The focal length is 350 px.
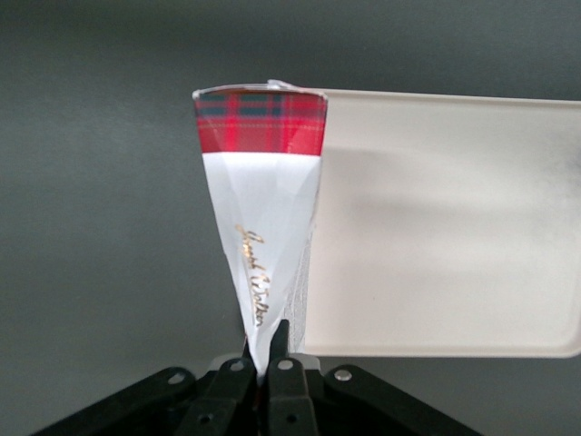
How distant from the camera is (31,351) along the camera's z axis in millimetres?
371

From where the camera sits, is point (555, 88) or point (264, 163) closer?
point (264, 163)

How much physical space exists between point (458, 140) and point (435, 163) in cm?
3.1

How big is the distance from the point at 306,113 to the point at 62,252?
33.4 centimetres

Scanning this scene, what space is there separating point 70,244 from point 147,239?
0.254 ft

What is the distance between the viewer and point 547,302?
37.6 cm

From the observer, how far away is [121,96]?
0.32 m

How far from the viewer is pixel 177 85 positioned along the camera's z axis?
1.059ft

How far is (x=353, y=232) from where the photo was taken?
352mm

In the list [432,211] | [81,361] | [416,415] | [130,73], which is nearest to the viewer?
[416,415]

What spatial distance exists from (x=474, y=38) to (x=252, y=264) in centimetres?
32.4

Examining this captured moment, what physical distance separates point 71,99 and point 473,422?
545 mm

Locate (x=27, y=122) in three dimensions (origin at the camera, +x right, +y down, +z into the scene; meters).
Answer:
(-0.247, -0.093, 0.325)

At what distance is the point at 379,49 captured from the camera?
32.1cm

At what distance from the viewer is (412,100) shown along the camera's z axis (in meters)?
0.33

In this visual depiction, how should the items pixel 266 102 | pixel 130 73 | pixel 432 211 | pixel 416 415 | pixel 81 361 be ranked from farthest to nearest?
pixel 81 361 → pixel 432 211 → pixel 130 73 → pixel 266 102 → pixel 416 415

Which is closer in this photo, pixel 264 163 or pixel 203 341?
pixel 264 163

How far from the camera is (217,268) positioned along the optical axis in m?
0.36

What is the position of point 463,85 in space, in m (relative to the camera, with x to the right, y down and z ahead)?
(0.161, -0.129, 0.330)

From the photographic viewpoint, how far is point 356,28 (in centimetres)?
31.7

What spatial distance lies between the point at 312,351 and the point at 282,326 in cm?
25.0

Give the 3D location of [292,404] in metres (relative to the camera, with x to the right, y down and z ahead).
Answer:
(0.000, 0.046, 0.090)
